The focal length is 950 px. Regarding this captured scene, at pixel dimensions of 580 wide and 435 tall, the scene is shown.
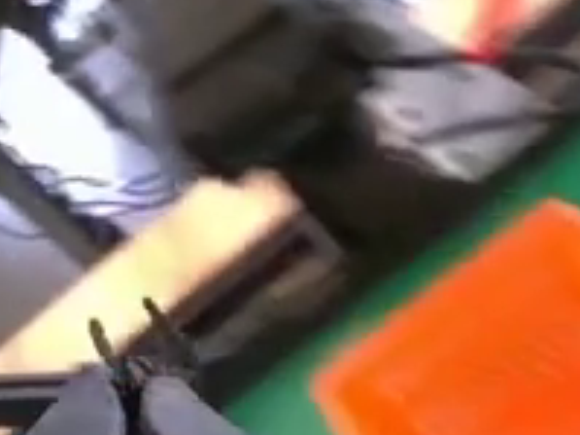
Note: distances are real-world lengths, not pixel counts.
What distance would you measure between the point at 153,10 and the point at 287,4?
56 mm

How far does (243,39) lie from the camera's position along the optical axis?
403mm

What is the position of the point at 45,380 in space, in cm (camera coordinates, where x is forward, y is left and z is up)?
(46.0, 12.2, -8.2)

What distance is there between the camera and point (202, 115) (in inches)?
16.07

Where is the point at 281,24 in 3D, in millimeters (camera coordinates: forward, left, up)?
(402, 6, 78)

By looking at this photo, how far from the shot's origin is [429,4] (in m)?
0.60

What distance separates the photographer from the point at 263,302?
1.598 ft

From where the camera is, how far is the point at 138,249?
2.042 ft

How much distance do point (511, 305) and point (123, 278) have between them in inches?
11.75

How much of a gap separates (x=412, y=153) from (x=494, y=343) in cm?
11.1

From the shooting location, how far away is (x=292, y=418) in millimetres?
452

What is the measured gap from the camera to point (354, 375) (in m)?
0.37

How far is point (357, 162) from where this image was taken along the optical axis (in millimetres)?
452

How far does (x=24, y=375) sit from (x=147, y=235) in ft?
0.63

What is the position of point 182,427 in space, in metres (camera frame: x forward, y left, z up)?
(0.090, 0.010, -0.020)

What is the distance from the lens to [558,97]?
0.48 metres
